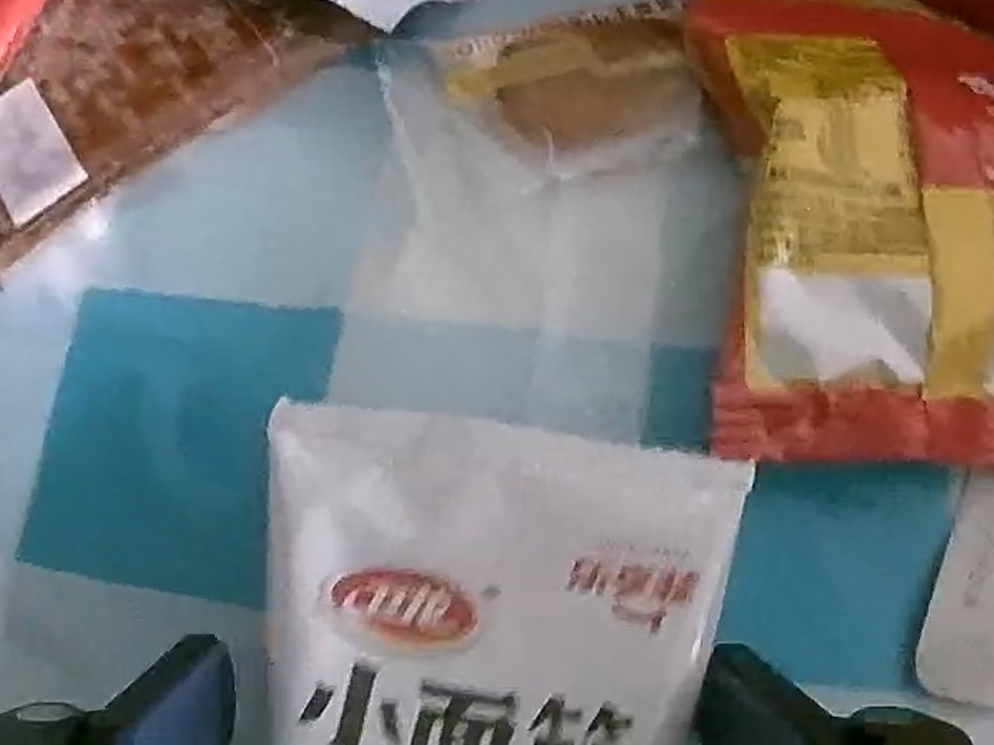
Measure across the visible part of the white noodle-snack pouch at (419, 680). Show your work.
Physical size ≈ 5.3 cm
Edge pixels: (270, 678), (696, 686)
Size in pixels = √((696 − 270)² + (686 − 678)²) = 426 px
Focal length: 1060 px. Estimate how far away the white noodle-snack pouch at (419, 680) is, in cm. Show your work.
Depth = focal length × physical size ÷ size in pixels = 1060 × 5.3 ÷ 426 = 13.2 cm
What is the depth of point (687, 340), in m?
0.18
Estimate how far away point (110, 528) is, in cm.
18.3
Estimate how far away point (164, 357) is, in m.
0.19
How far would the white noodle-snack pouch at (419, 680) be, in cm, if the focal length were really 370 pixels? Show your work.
Depth = focal length × physical size ÷ size in pixels = 370 × 5.3 ÷ 426 = 4.6 cm
